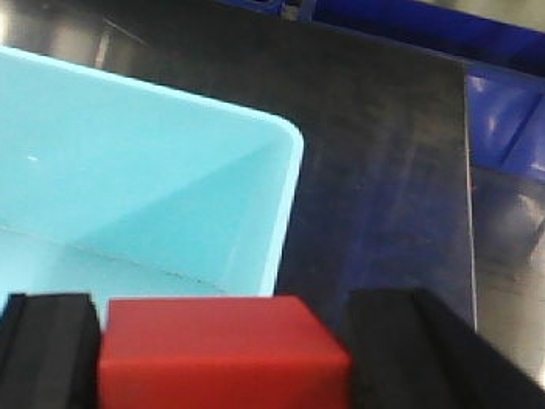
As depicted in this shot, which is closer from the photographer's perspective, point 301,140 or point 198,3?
point 301,140

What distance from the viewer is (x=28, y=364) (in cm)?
9.1

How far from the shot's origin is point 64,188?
0.334 meters

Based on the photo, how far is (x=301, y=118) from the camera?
0.462 metres

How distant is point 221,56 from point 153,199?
0.612 feet

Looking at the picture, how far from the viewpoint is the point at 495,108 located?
3.387ft

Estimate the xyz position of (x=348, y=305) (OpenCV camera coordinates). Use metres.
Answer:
(0.010, 0.013, 0.106)

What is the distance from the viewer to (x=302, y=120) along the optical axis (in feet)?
1.513

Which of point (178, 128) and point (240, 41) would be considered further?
point (240, 41)

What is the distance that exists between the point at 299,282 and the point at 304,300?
0.034 ft

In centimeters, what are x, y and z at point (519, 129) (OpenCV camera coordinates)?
(32.7, -10.1, 104.9)

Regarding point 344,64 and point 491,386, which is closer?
point 491,386

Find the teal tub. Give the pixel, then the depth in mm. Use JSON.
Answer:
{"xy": [106, 120], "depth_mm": 305}

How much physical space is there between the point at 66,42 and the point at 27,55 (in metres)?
0.185

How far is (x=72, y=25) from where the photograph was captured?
1.584ft

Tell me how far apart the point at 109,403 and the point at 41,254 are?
267 mm

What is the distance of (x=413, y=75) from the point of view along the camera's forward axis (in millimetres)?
516

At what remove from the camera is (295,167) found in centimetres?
28.2
